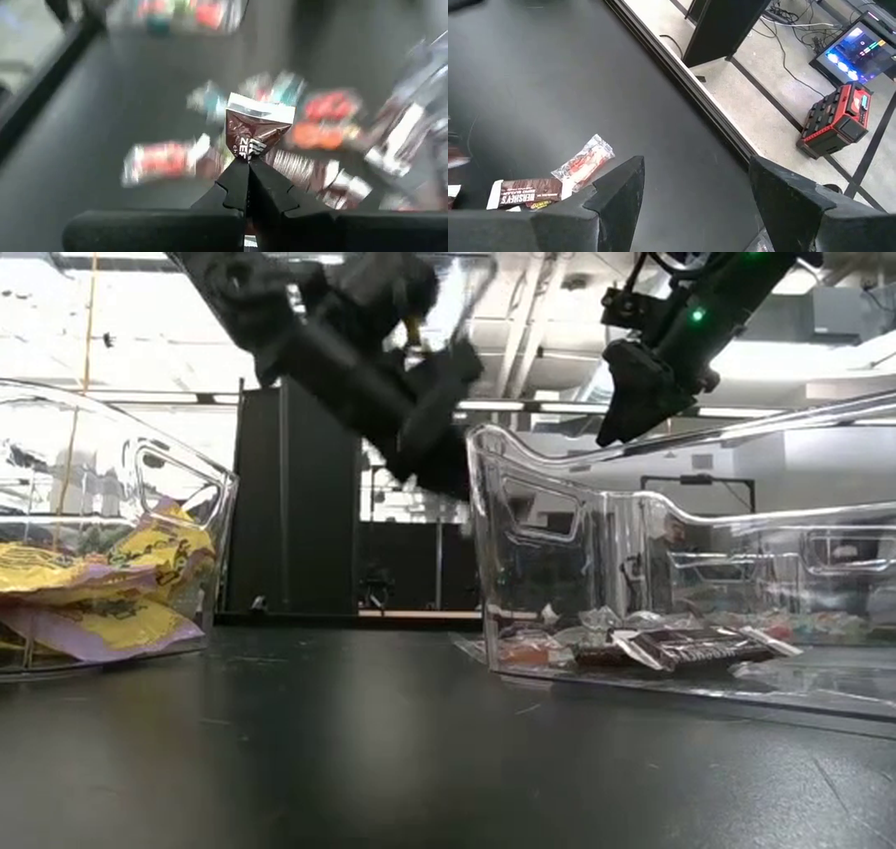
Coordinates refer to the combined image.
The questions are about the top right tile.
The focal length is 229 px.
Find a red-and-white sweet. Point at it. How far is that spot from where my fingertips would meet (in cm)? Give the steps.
Where the fingertips would meet: pixel (698, 165), depth ~ 10.9 cm
Red-and-white sweet: pixel (585, 162), depth ~ 27.9 cm
Ahead = object depth - fingertip depth = 27.9 - 10.9 = 17.0 cm
Right of the fingertips ~ -12.2 cm
Down from the fingertips ~ 2.6 cm
Distance = sqrt(ahead**2 + right**2 + down**2) = sqrt(17.0**2 + (-12.2)**2 + 2.6**2) = 21.1 cm
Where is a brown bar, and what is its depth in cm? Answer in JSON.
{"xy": [524, 194], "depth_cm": 24.1}
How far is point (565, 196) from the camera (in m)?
0.254
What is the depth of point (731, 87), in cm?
171.6
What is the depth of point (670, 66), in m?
0.406
